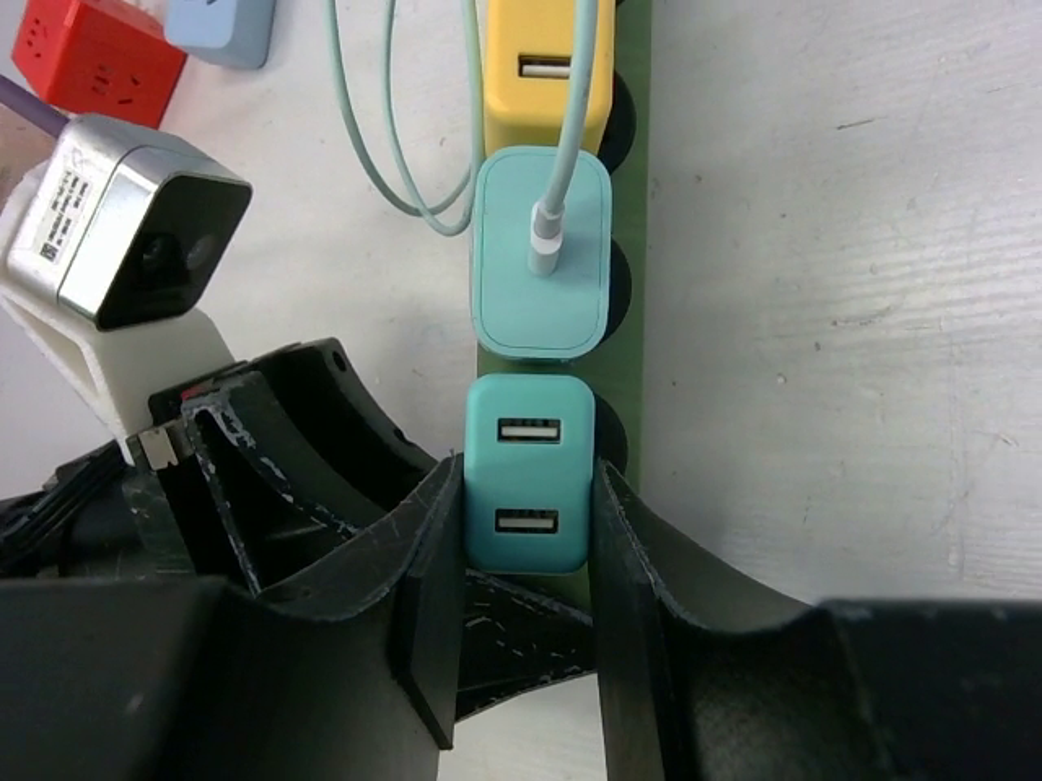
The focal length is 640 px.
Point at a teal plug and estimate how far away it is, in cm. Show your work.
Position in the image: (529, 422)
Endpoints: (525, 573), (531, 375)
Apparent span = √((531 − 525)² + (573 − 375)²) = 198 px
Real span ≈ 4.1 cm
Depth = focal length × real span ÷ apparent span = 640 × 4.1 ÷ 198 = 13.3 cm
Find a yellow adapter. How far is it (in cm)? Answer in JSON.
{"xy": [529, 31], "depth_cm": 12.4}
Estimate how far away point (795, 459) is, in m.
0.194
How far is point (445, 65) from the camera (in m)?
0.270
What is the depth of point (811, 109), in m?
0.193
